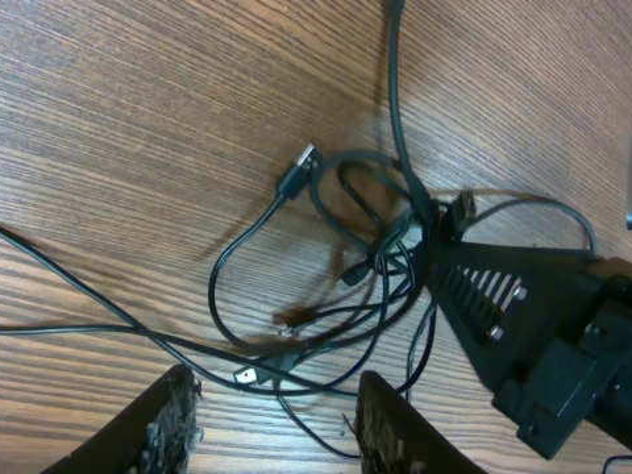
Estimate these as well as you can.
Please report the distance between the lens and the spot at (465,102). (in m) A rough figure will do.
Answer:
0.25 metres
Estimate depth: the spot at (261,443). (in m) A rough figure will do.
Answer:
0.29 metres
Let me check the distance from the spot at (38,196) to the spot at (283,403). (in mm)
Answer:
197 millimetres
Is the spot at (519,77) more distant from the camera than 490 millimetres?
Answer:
no
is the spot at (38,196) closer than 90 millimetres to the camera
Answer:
no
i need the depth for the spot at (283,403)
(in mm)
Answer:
286 millimetres
